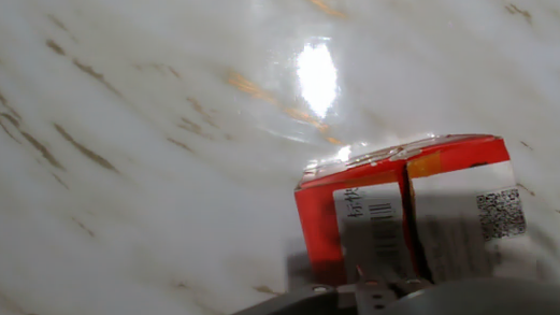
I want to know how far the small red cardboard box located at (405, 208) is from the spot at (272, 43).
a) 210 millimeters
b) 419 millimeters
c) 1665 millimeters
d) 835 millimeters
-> a) 210 millimeters
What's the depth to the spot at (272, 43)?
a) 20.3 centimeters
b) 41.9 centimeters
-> b) 41.9 centimeters
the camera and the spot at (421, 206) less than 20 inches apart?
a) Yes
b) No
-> a) Yes
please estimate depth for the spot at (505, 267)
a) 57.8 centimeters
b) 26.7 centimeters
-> b) 26.7 centimeters
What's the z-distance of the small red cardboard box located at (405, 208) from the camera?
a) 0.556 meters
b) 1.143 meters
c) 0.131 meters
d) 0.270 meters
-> d) 0.270 meters
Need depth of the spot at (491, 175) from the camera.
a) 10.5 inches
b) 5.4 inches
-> a) 10.5 inches
